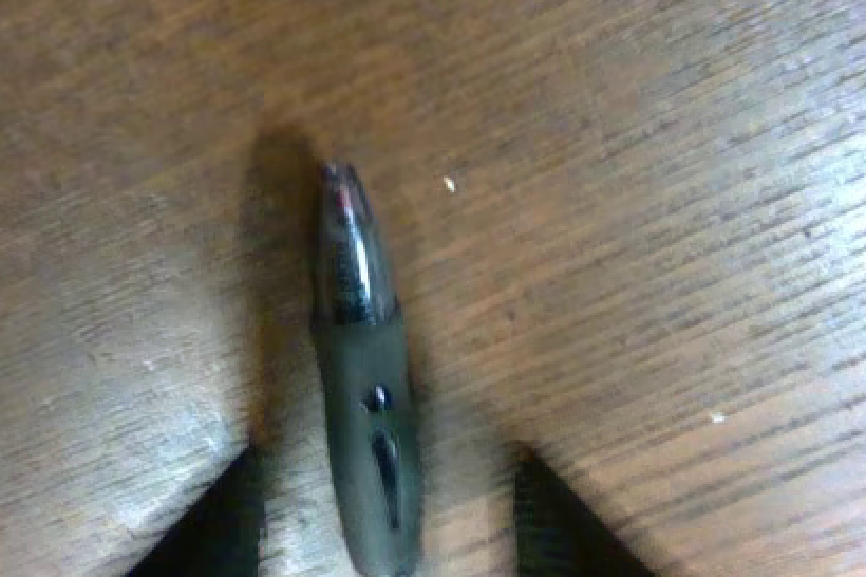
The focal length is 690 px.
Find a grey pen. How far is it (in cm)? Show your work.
Location: (360, 320)
Edge pixels: (323, 393), (409, 381)
Size in pixels = √((409 - 323)² + (393 - 381)²) = 87 px
Physical size ≈ 1.1 cm
Distance from the camera = focal length · physical size / size in pixels = 690 · 1.1 / 87 = 8.7 cm
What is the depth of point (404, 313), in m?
0.088
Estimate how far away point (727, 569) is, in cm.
11.2
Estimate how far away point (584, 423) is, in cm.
9.7
